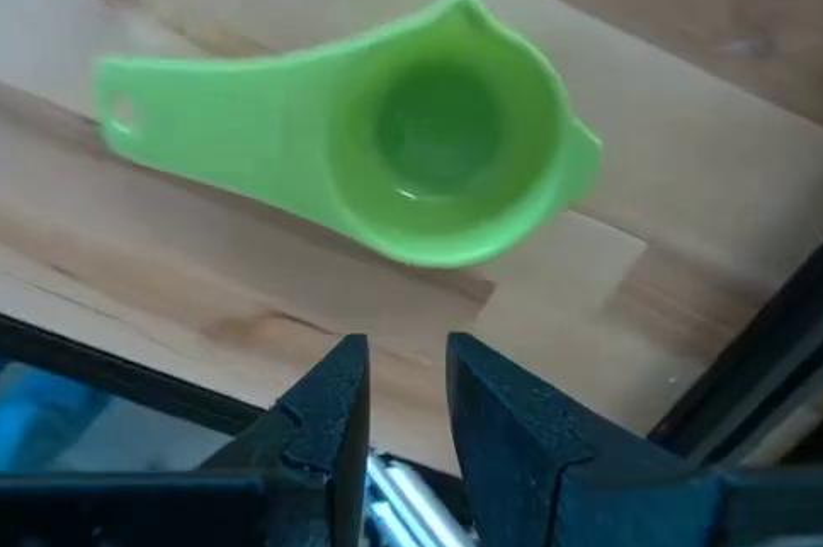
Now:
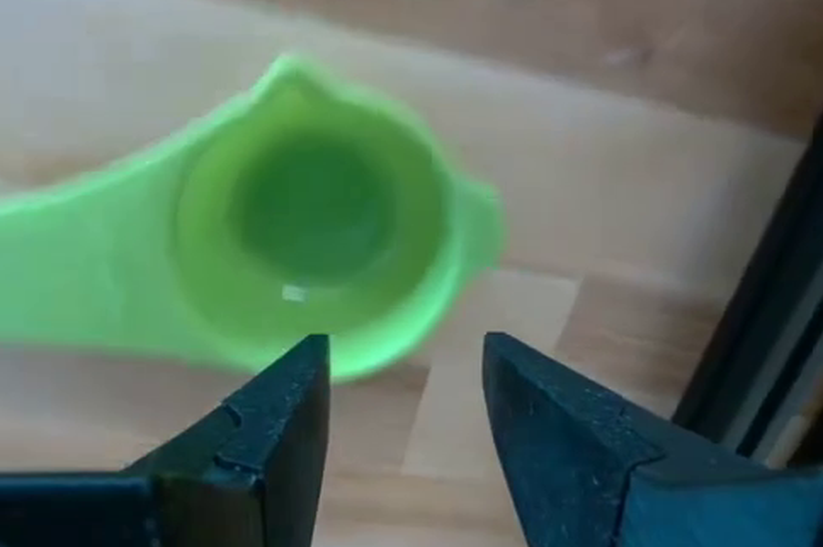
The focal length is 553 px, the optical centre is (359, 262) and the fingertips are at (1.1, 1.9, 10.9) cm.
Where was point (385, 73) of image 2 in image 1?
[528, 18]
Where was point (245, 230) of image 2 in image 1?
[379, 129]
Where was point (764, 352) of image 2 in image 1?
[793, 342]
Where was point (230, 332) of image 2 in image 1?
[355, 210]
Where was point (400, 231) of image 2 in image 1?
[503, 160]
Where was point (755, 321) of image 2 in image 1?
[794, 315]
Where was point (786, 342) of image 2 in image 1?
[816, 337]
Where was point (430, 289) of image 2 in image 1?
[514, 216]
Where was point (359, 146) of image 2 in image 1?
[494, 78]
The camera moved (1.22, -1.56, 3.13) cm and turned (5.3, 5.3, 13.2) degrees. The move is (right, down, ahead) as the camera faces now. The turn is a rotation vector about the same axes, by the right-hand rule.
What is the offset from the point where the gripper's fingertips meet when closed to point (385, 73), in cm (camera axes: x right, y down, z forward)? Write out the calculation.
Match in image 1: (528, 18)
Lens distortion: small
Without the rotation = (528, 18) rotated by (-5.3, -5.3, -13.2) degrees = (418, 56)
Shift in x = 418 - 385 = 33 px
Pixels from centre = 418 - 359 = 59 px
Depth = (focal length * move right - pixels from centre * move ahead) / shift = (553 * 1.22 - 59 * 3.13) / 33 = (674.66 - 184.67) / 33 = 489.99 / 33 = 14.8 cm
Right of the camera = (x - centre x) * depth / focal length = (385 - 359) * 14.8 / 553 = 0.7 cm
Down from the camera = (y - centre y) * depth / focal length = (73 - 262) * 14.8 / 553 = -5.1 cm
Offset = (right, down, depth) - fingertips = (0.7, -5.1, 14.8) - (1.1, 1.9, 10.9) = (-0.4, -7.0, 3.9) cm
If I closed now, would that point be between the fingertips? no
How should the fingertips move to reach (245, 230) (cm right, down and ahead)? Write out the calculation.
Match in image 1: (379, 129)
Lens distortion: small
Without the rotation = (379, 129) rotated by (-5.3, -5.3, -13.2) degrees = (304, 186)
Shift in x = 304 - 245 = 59 px
Pixels from centre = 304 - 359 = -55 px
Depth = (focal length * move right - pixels from centre * move ahead) / shift = (553 * 1.22 - (-55) * 3.13) / 59 = (674.66 - (-172.15)) / 59 = 846.81 / 59 = 14.4 cm
Right of the camera = (x - centre x) * depth / focal length = (245 - 359) * 14.4 / 553 = -3.0 cm
Down from the camera = (y - centre y) * depth / focal length = (230 - 262) * 14.4 / 553 = -0.8 cm
Offset = (right, down, depth) - fingertips = (-3.0, -0.8, 14.4) - (1.1, 1.9, 10.9) = (-4.1, -2.7, 3.5) cm
If I closed now, would that point be between the fingertips? no
